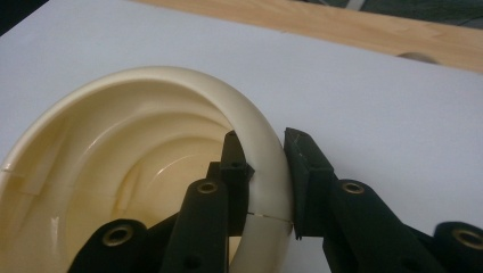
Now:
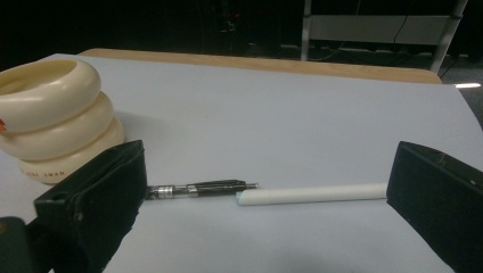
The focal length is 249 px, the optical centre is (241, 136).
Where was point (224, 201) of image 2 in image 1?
out of view
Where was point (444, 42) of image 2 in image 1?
out of view
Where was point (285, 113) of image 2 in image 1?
[472, 179]
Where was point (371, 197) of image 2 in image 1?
out of view
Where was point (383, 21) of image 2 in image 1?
out of view
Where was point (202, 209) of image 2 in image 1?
out of view
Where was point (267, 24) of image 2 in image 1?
out of view
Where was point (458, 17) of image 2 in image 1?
out of view
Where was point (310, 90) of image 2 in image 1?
out of view
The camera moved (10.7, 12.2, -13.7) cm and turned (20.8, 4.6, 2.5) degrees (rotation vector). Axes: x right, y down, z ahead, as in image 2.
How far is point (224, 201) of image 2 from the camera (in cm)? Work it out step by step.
Match in image 1: out of view, so can't triangulate
Estimated depth ~ 21.7 cm
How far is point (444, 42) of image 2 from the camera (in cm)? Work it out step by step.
Match in image 1: out of view, so can't triangulate
Estimated depth ~ 132.2 cm
